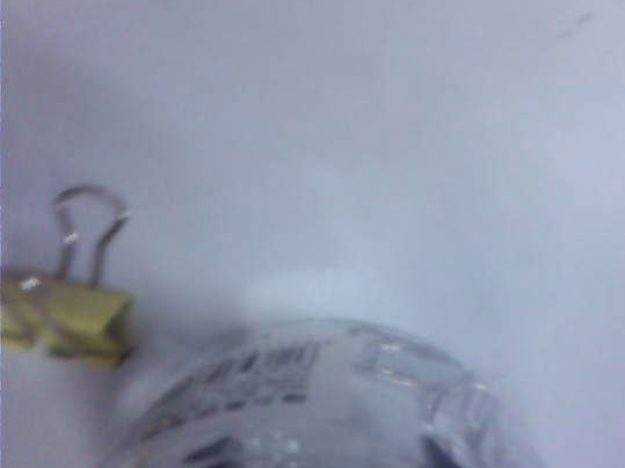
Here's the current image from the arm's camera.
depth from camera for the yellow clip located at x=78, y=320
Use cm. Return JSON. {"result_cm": 10}
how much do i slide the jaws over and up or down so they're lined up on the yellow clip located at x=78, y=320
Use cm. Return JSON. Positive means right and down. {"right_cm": -5, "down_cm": -2}
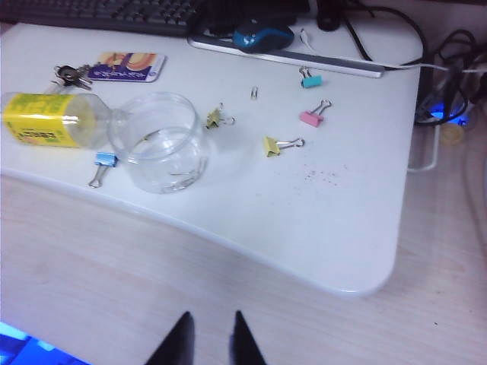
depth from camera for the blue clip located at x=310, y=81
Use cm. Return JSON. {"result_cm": 47}
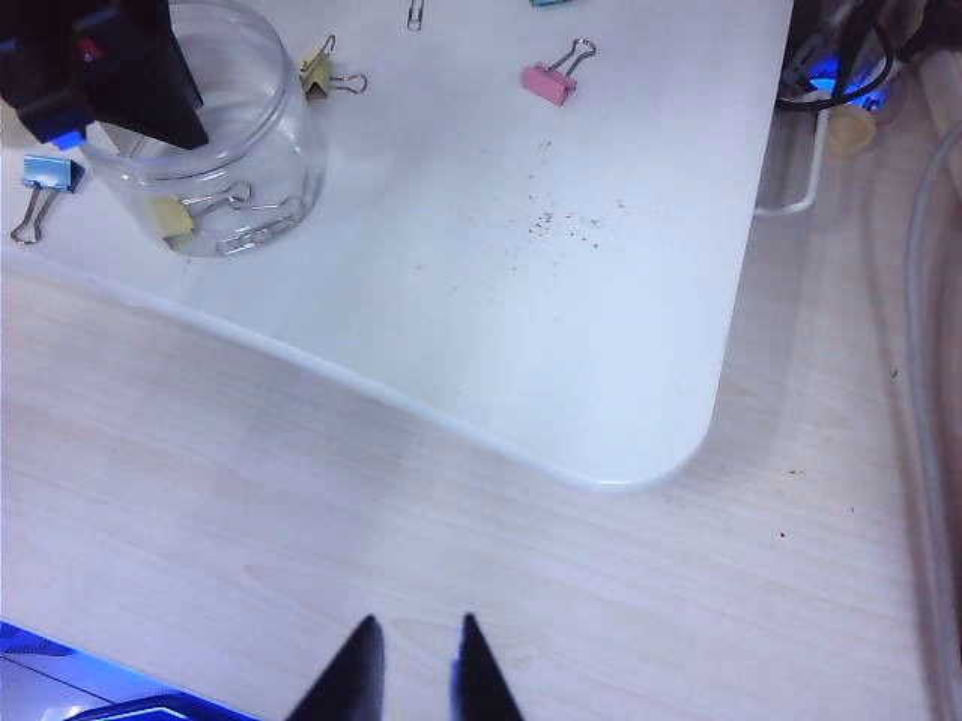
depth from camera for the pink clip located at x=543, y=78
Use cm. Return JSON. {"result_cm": 37}
